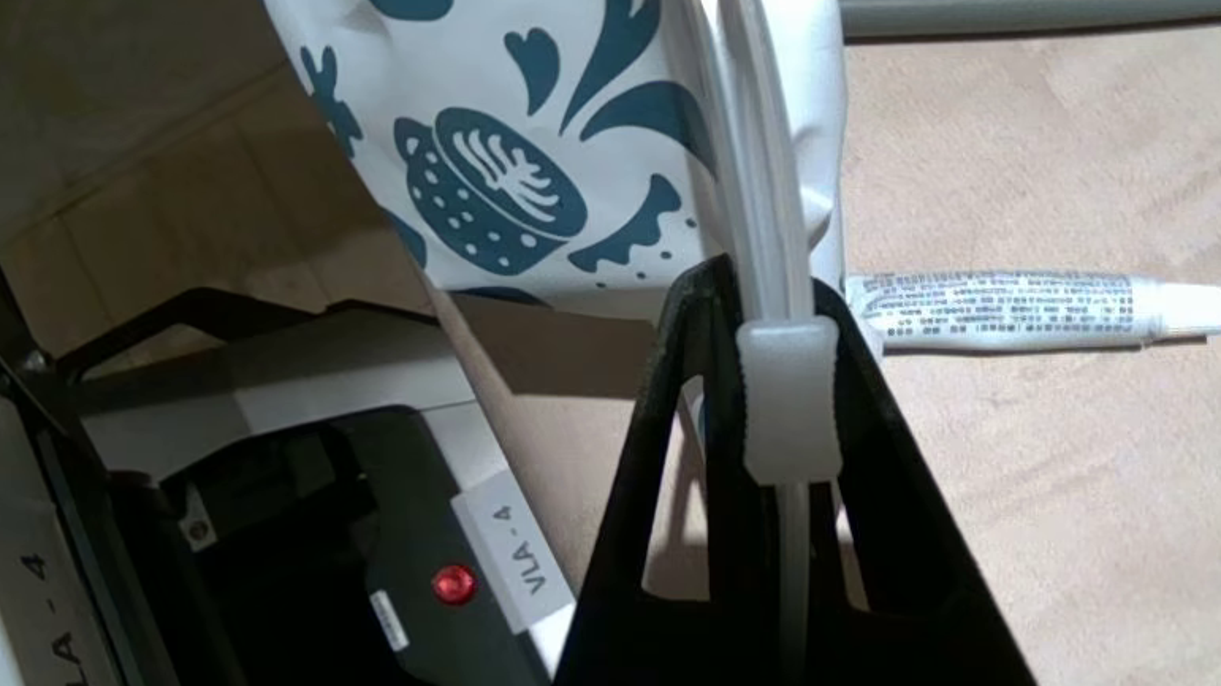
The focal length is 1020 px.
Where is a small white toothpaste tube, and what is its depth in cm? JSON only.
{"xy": [971, 311], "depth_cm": 19.0}
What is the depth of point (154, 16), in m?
1.195
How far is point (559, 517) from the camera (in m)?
0.207
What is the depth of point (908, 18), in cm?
20.6
